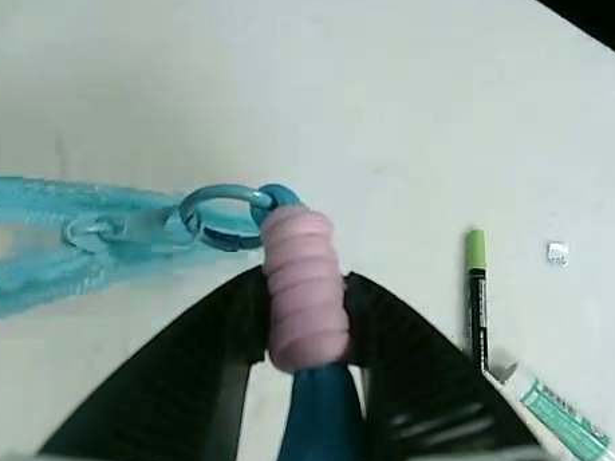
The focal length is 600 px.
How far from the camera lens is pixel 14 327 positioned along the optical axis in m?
0.343

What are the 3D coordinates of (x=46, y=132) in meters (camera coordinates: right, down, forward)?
(-0.162, -0.061, 0.382)

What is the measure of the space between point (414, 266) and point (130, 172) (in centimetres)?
18.2

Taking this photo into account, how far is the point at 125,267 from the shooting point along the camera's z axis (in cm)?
35.5

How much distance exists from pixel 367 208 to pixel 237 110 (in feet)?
0.349

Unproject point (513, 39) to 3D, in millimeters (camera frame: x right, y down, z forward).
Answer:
(145, -134, 415)

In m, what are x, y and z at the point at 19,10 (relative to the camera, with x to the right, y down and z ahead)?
(-0.193, -0.148, 0.413)

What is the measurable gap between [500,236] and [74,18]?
12.41 inches

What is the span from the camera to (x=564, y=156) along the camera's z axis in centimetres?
38.5

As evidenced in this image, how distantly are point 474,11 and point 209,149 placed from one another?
21.3cm

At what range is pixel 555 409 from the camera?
32.2 cm

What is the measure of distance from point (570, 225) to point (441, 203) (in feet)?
0.266

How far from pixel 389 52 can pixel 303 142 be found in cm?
9.2

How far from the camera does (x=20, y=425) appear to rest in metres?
0.326

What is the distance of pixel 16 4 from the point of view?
41.4 cm

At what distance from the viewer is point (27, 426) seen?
0.326 meters

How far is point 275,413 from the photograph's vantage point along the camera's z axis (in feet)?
1.082

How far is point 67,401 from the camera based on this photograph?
33.0 centimetres
